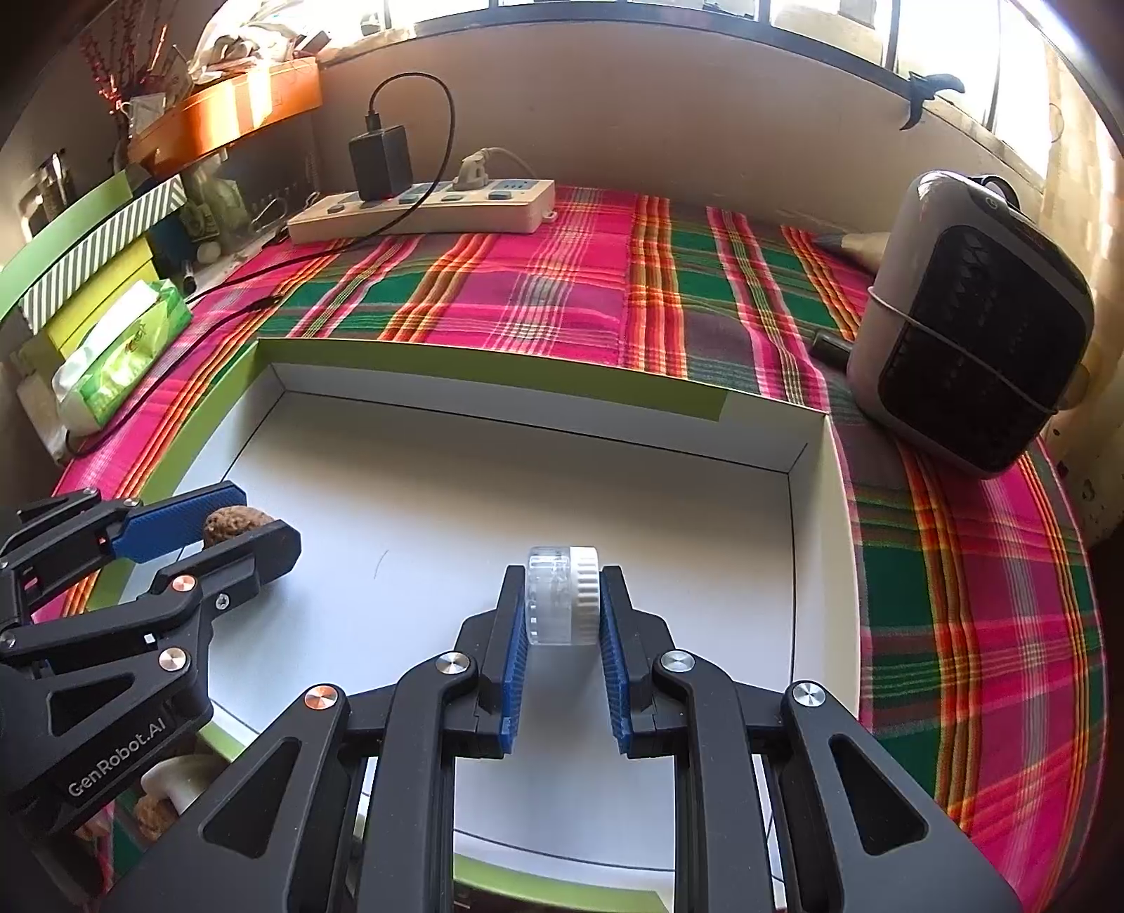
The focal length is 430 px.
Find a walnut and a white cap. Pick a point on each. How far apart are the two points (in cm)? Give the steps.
Walnut: at (236, 524), depth ≈ 11.2 cm
White cap: at (563, 594), depth ≈ 10.5 cm
Gap in the image plane ≈ 10.7 cm
Depth gap = 11.2 - 10.5 = 0.7 cm
Total distance = √(gap in the image plane² + depth gap²) = √(10.7² + 0.7²) = 10.7 cm
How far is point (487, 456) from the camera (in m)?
0.16
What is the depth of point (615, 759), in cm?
9.9
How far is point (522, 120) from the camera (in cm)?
34.9
